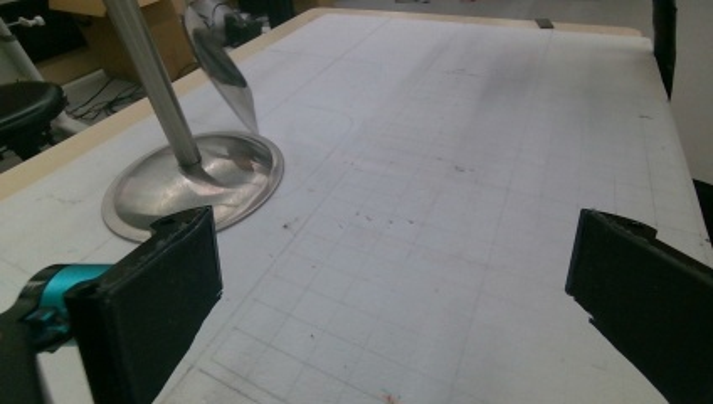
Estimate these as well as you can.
Can you tell how far the surface at x=66, y=367 is from the camera? From the viewpoint of this photo, the surface at x=66, y=367 is 19.7 cm away.
Kindly provide the distance between the surface at x=110, y=197 and the surface at x=66, y=367. The surface at x=66, y=367 lies at a distance from the surface at x=110, y=197 of about 14.4 cm.
Work out how far the surface at x=246, y=179 is from the surface at x=505, y=266. From the surface at x=246, y=179 to the surface at x=505, y=266 it is 20.8 cm.
Tell which is farther away: the surface at x=24, y=31 or the surface at x=89, y=238. Of the pair the surface at x=24, y=31 and the surface at x=89, y=238, the one farther out is the surface at x=24, y=31.
I want to know how far the surface at x=285, y=226 is from the camera. The surface at x=285, y=226 has a depth from the camera of 26.6 cm.
From the surface at x=89, y=238, how far is the surface at x=285, y=226? A straight line from the surface at x=89, y=238 to the surface at x=285, y=226 would be 14.7 cm long.
Camera-to-surface at x=110, y=197 range? The range from the camera to the surface at x=110, y=197 is 29.7 cm.
Guess how far the surface at x=505, y=266 is from the lens. In camera coordinates, the surface at x=505, y=266 has a depth of 22.7 cm.
